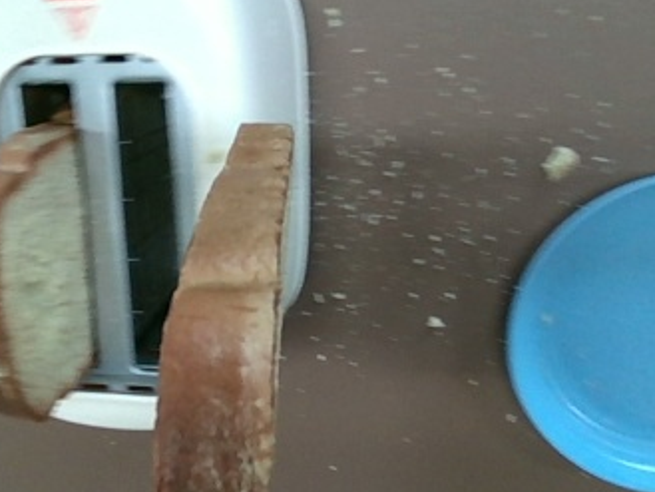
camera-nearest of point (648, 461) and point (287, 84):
point (287, 84)
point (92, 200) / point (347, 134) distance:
7.3 in
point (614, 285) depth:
18.4 in
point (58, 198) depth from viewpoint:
11.9 in
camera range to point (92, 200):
12.8 in
